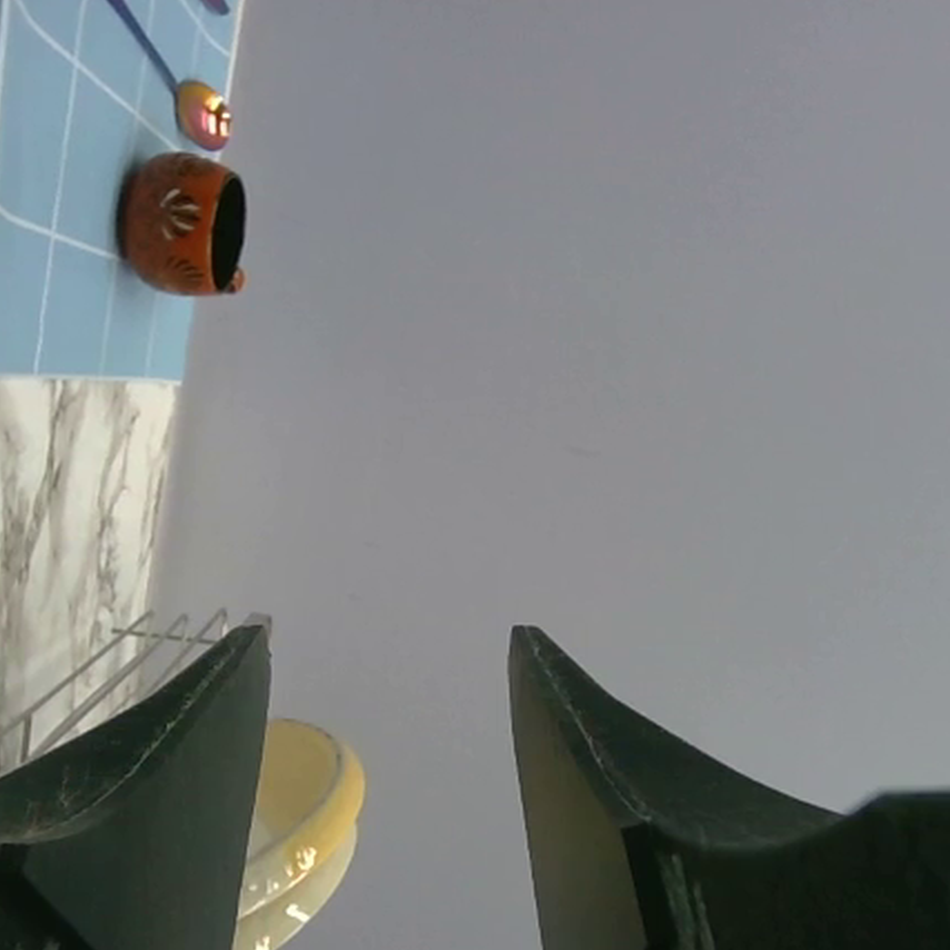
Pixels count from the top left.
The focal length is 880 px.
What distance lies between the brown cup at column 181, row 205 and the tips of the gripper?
approx 0.419 metres
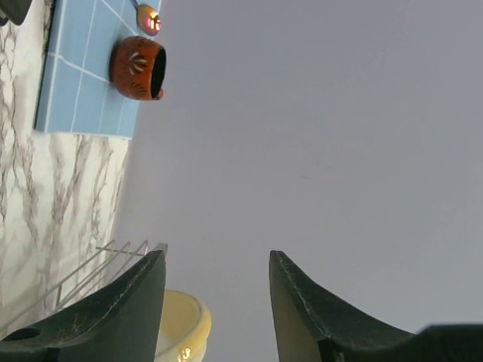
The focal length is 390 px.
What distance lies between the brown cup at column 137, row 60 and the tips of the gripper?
approx 0.416 metres
